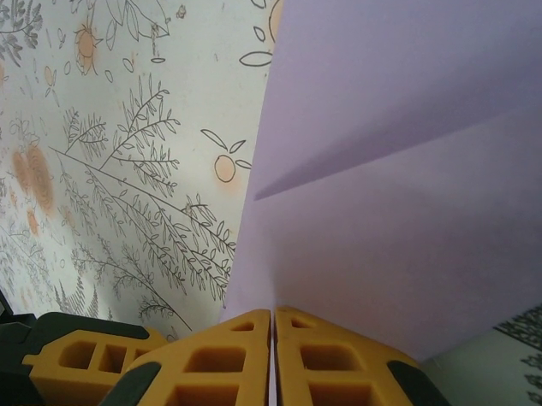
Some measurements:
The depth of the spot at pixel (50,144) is 0.189m.
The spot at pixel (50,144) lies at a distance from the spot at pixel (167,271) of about 0.118m.
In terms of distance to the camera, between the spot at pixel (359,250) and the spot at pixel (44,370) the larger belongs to the spot at pixel (44,370).
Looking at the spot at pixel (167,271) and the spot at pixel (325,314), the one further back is the spot at pixel (167,271).
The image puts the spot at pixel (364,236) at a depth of 0.071m.
